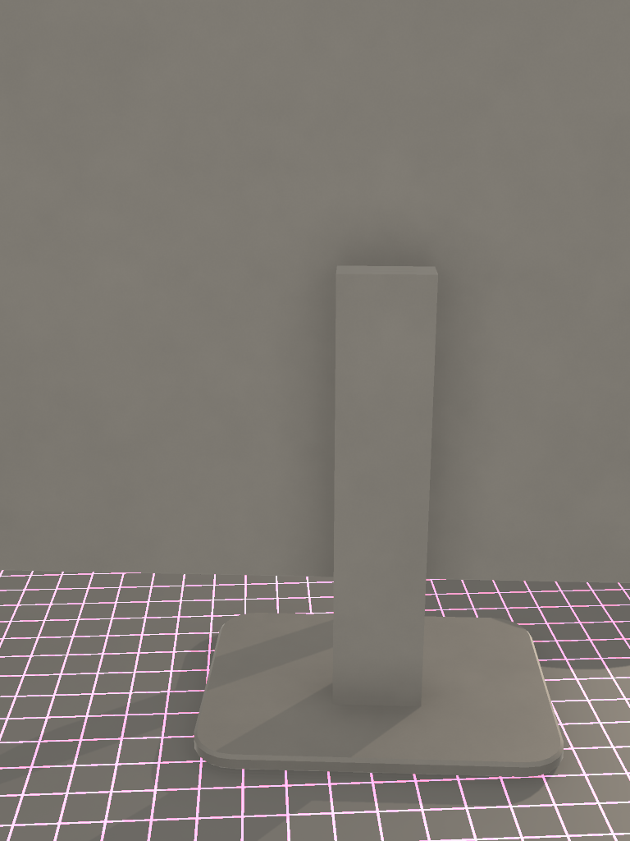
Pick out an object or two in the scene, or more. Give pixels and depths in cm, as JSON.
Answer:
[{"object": "monitor", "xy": [324, 342], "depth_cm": 60.2}]

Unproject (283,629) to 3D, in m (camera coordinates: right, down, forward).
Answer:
(-0.022, 0.148, 0.735)

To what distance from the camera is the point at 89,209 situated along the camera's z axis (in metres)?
0.583

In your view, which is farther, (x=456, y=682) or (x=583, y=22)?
(x=456, y=682)

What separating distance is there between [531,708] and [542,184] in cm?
31.7

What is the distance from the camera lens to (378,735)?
618 mm

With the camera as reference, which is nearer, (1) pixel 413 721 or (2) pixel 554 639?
(1) pixel 413 721

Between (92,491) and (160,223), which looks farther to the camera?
(92,491)

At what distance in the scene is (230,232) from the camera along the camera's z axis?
58.4 cm

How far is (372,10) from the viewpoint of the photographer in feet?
1.785

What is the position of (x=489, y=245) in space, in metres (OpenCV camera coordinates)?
(0.097, -0.098, 0.580)

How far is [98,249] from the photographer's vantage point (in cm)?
59.0

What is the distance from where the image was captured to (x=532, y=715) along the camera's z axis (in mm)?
637

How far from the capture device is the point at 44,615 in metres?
0.774

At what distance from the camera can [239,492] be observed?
63.4 centimetres

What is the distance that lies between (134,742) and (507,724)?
0.739 feet

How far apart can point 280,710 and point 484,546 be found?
161mm

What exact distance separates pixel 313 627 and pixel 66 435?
0.757 ft
